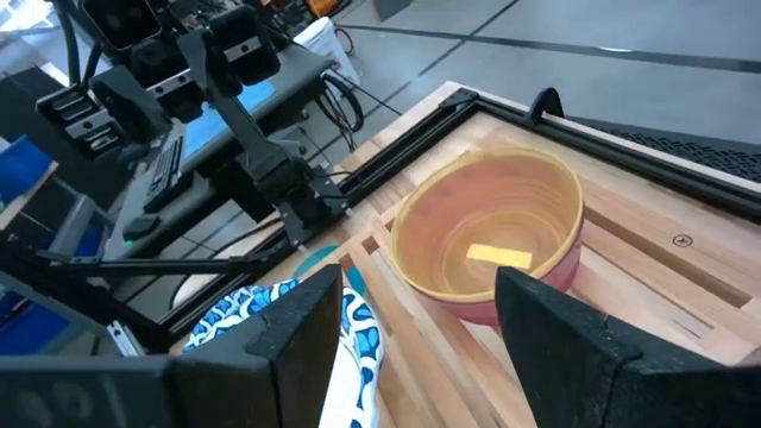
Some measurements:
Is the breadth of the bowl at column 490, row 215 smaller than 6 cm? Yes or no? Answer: No
